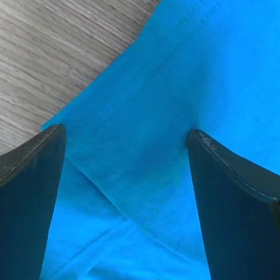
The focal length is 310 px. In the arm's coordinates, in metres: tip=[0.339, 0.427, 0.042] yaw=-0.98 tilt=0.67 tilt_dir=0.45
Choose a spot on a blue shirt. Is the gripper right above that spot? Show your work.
Blue shirt: at (224, 59)
Where the gripper would land: (123, 129)
Gap right in the picture ~ 0.048 m
Gap up in the picture ~ 0.036 m
Picture right, in the arm's axes = (cos(yaw), sin(yaw)) = (cos(-0.98), sin(-0.98)) = (0.557, -0.830)
Picture up, in the arm's axes = (-sin(yaw), cos(yaw)) = (0.830, 0.557)
Move = gap right * picture right + gap up * picture up = 0.048 * (0.557, -0.830) + 0.036 * (0.830, 0.557) = (0.057, -0.020) m
Goal = tip + move = (0.339, 0.427) + (0.057, -0.020) = (0.396, 0.407) m
Length of the move = sqrt(0.057**2 + (-0.020)**2) = 0.060 m
Lined up (within 0.02 m)? 0.060 >= 0.02, so no
